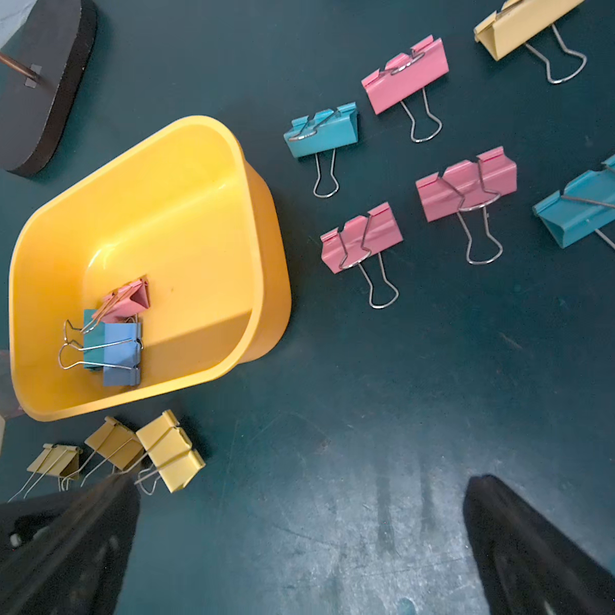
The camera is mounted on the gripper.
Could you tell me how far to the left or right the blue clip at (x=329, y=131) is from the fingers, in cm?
right 2.4 centimetres
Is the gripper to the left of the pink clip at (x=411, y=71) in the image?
yes
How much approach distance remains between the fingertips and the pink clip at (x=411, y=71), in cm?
20.9 centimetres
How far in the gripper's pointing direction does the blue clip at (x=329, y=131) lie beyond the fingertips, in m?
0.209 metres
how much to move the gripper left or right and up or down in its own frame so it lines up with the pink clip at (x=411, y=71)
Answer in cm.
right 7.7 centimetres / up 11.3 centimetres
